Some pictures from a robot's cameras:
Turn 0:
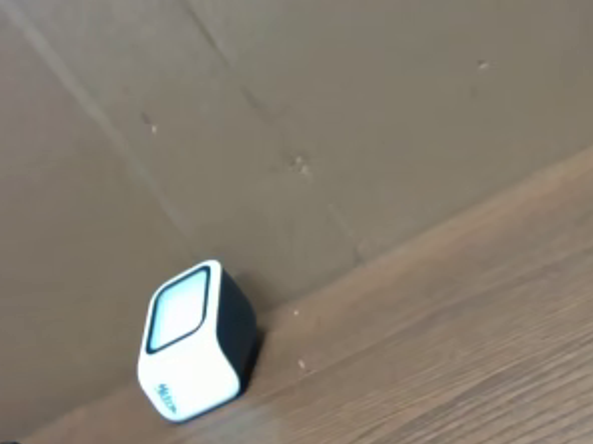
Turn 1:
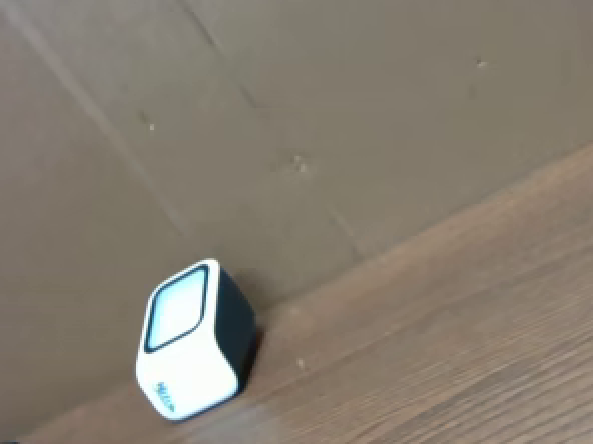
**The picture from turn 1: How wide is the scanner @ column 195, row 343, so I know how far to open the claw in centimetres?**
Something like 11.9 cm.

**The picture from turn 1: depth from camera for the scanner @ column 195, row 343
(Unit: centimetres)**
I'd estimate 55.9 cm.

